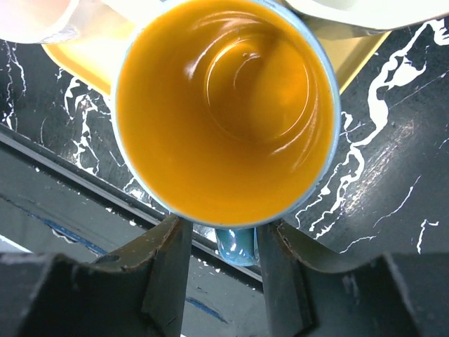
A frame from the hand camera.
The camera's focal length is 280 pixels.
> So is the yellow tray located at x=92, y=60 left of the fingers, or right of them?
left
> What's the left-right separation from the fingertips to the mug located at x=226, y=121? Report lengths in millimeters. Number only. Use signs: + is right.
2
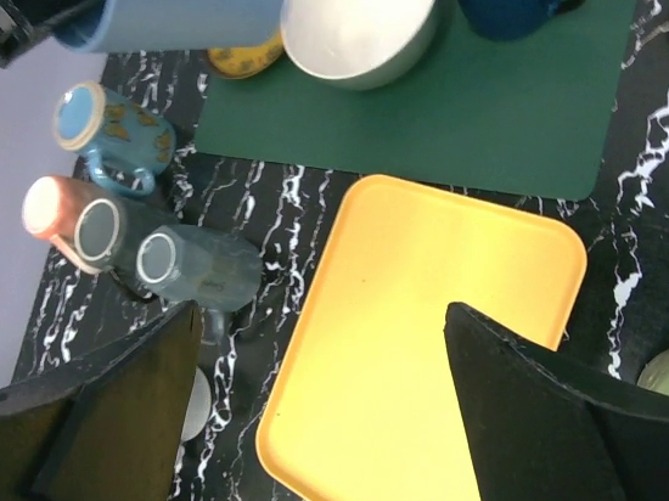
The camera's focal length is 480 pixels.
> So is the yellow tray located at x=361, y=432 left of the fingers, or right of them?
right
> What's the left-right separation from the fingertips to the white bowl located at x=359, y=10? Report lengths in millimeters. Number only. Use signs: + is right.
36
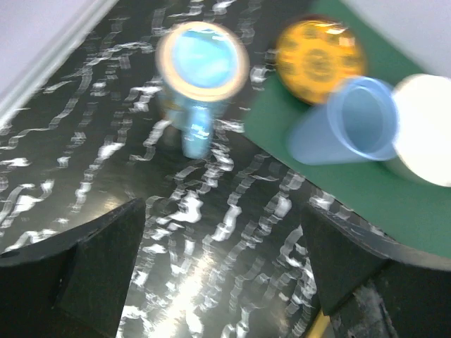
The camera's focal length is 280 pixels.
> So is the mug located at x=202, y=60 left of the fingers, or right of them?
left
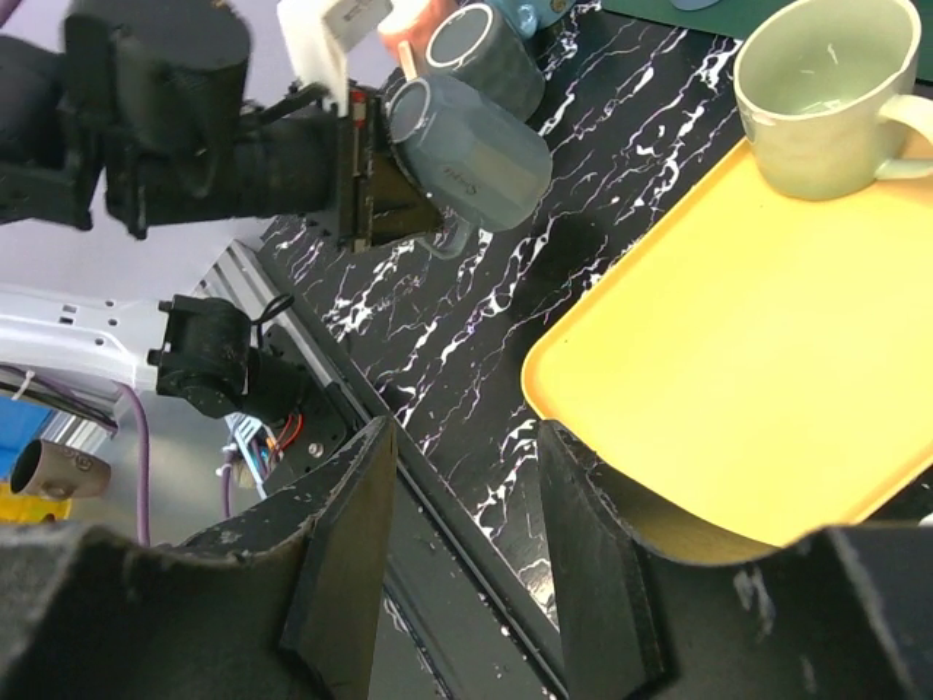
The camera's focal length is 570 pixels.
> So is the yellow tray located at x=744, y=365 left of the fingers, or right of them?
right
